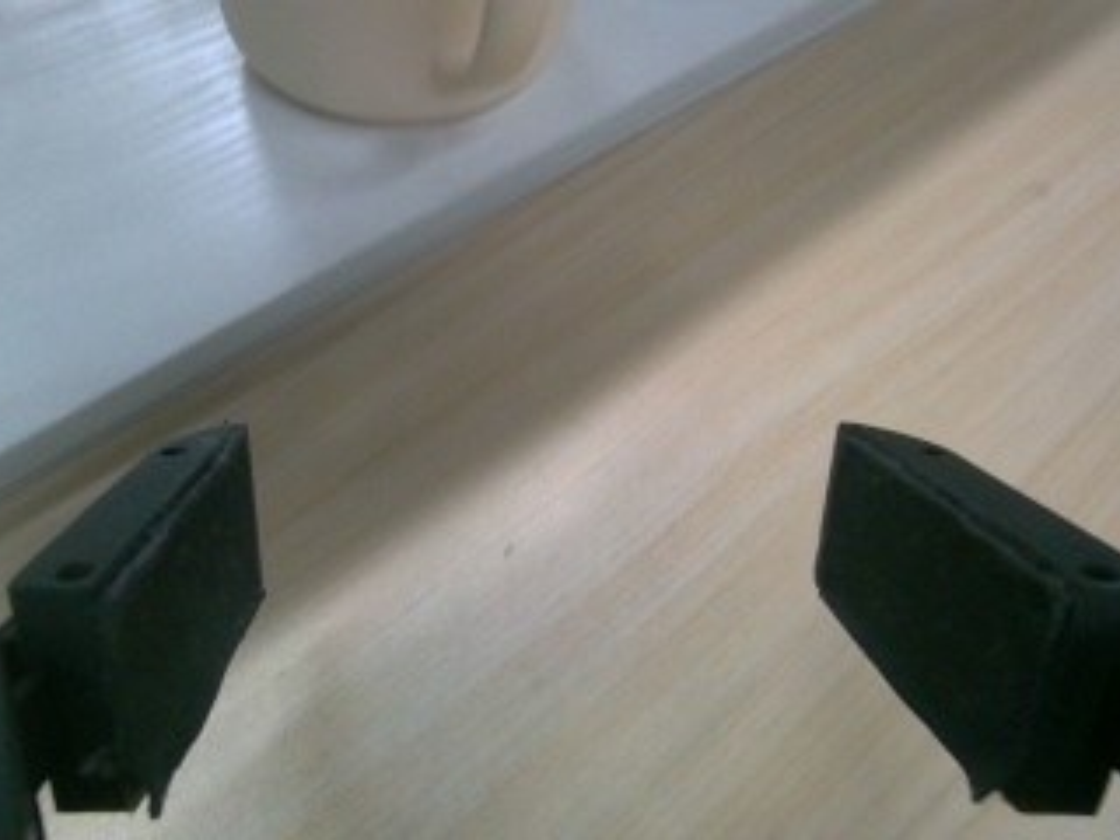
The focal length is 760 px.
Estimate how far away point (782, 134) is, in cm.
20.6
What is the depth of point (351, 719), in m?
0.123
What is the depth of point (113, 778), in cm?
6.4
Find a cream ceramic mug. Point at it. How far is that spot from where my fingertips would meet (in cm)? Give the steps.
Where the fingertips would meet: at (531, 463), depth ≈ 11.2 cm
Cream ceramic mug: at (372, 61), depth ≈ 16.7 cm
Ahead = object depth - fingertip depth = 16.7 - 11.2 = 5.5 cm
Right of the fingertips ≈ -3.0 cm
Down from the fingertips ≈ -8.6 cm
Distance = sqrt(ahead^2 + right^2 + down^2) = sqrt(5.5^2 + (-3.0)^2 + (-8.6)^2) = 10.6 cm
